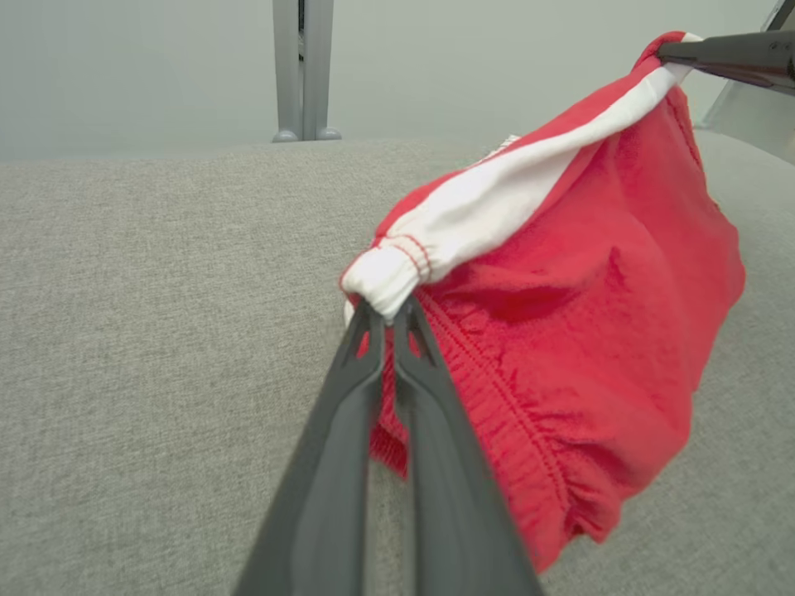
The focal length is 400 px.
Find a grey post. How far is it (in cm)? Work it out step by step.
Pixel: (302, 69)
Edge pixels: (276, 71), (329, 71)
Apparent size = 329 − 276 = 53 px
True size ≈ 7.5 cm
Depth = focal length × true size ÷ apparent size = 400 × 7.5 ÷ 53 = 56.6 cm
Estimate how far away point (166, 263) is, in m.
0.199
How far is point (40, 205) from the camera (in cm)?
22.4
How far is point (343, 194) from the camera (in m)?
0.265
